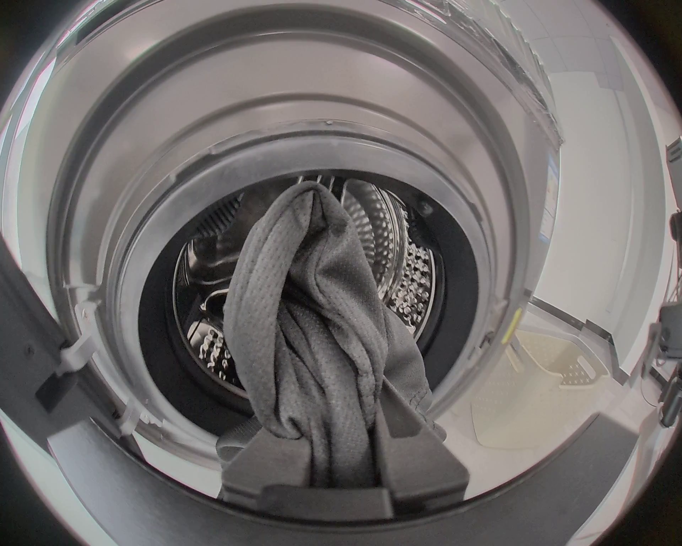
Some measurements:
1. please estimate depth for pixel <400, 184>
~8.7 cm
2. From the camera, how far is pixel <364, 137>?
~7.3 cm
3. camera to pixel <471, 128> distance pls
~8.4 cm
4. What depth would a depth sensor at the camera report for pixel <282, 107>?
~6.1 cm
5. What's the depth of pixel <189, 193> in this frame?
~5.9 cm
6. Order pixel <479, 274> and pixel <480, 379> by distance to the camera: which is closest?
Pixel <479, 274>
